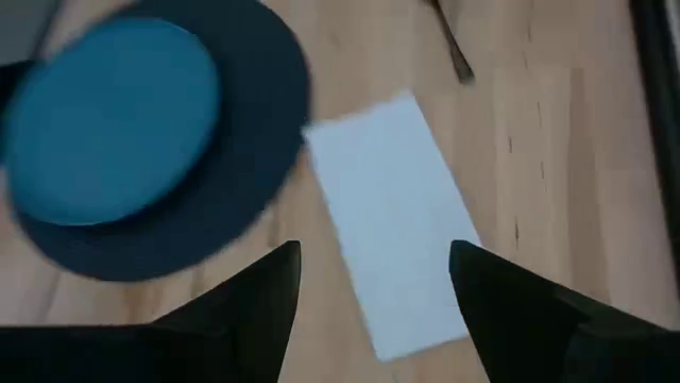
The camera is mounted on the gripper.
> Tell me the distance from the viewpoint to the dark round mat @ (x=250, y=160). A rough figure will do.
37 centimetres
> How far do you reckon the white napkin @ (x=398, y=223) is from the dark round mat @ (x=250, y=160)? A rough figure will do.
17 centimetres
> How distant is the bright blue plate @ (x=112, y=133) from the spot at (x=102, y=80)? A rough figure will do.
8 centimetres
> closest to cam between the white napkin @ (x=398, y=223) and the bright blue plate @ (x=112, y=133)?
the white napkin
> how far is it the spot at (x=24, y=219) to the spot at (x=272, y=246)
A rough figure will do.
29 centimetres
> What's the range from the camera to the spot at (x=478, y=244)? A rough figure will do.
32 centimetres
> How far away does the spot at (x=241, y=90) sit from the point where this was shot? A rough figure will do.
40 centimetres
